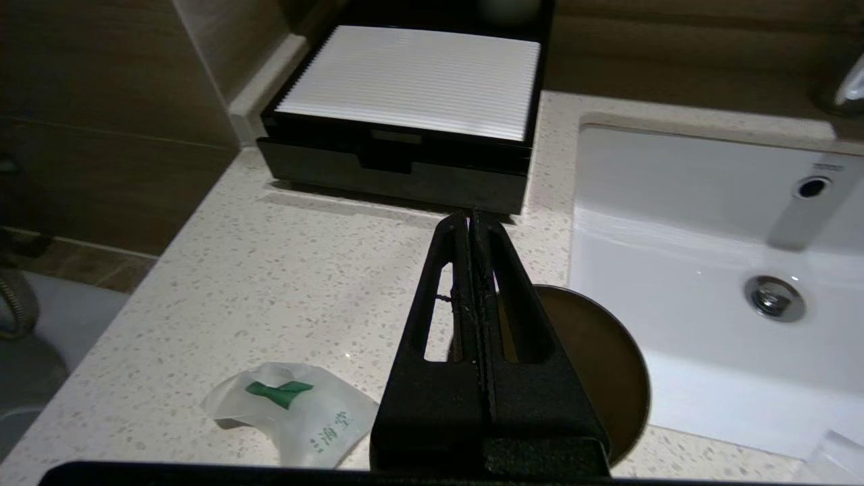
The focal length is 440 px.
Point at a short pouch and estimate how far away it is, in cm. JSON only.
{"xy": [296, 411], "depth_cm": 24.6}
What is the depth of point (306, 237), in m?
0.35
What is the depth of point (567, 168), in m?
0.39
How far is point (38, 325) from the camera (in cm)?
59.8
